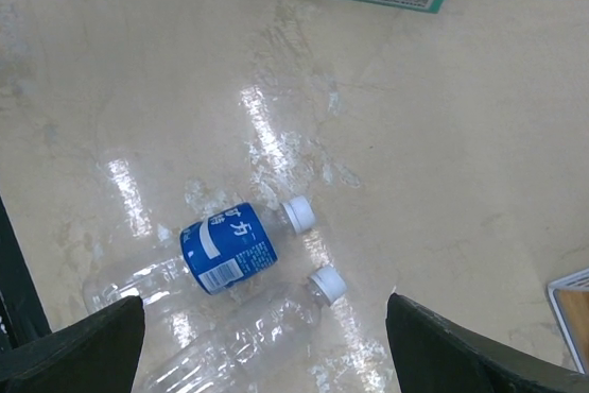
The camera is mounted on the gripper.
Is the blue label beyond where the jaws end up after a 3.4 in advance along their pointing direction? Yes or no?
Answer: Yes.
how far forward along the tool axis is the white-capped bottle at <230, 356> relative to the finger tips
Roughly is fine.
Answer: 3 in.
